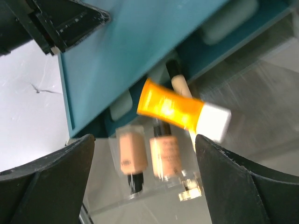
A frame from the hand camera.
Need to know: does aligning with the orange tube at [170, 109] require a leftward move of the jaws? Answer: no
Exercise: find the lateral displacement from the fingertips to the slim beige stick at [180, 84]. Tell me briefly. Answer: Maybe 4.5 centimeters to the right.
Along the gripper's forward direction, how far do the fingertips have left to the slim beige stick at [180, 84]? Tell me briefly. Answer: Roughly 10.5 centimeters ahead of the tips.
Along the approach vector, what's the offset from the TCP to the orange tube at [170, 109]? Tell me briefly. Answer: Looks like 6.5 centimeters.
